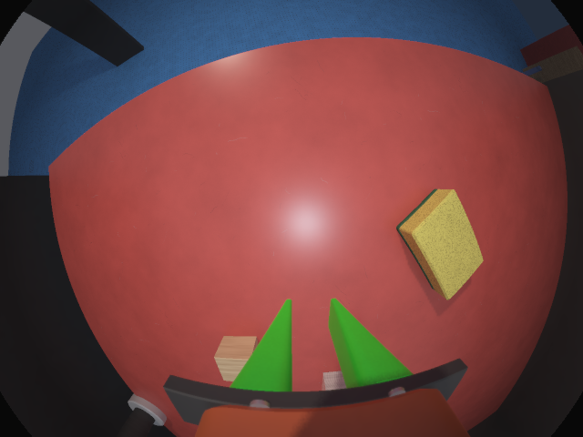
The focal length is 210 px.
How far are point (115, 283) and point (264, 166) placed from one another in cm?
24.7

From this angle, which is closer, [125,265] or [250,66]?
[250,66]

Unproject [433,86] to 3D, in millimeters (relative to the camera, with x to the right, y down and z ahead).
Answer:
(158, -147, 166)

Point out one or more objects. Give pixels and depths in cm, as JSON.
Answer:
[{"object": "sponge", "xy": [442, 241], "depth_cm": 15.4}, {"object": "block", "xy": [234, 355], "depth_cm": 17.1}]

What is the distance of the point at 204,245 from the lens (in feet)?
0.625

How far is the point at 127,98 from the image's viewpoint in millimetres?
978

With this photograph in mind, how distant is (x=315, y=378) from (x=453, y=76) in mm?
416

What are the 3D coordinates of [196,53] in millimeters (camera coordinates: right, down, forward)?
(-600, -1042, 946)

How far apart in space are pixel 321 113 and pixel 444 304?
26.0cm

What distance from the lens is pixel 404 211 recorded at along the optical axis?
7.26 inches

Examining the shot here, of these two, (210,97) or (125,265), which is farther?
(125,265)

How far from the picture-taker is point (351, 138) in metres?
0.177

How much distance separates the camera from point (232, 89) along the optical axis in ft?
0.561

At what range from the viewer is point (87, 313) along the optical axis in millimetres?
211

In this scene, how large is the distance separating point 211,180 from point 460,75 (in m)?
0.324

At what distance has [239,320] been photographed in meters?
0.201

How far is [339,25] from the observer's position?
2.995 ft

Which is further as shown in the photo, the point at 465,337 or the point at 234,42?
the point at 234,42
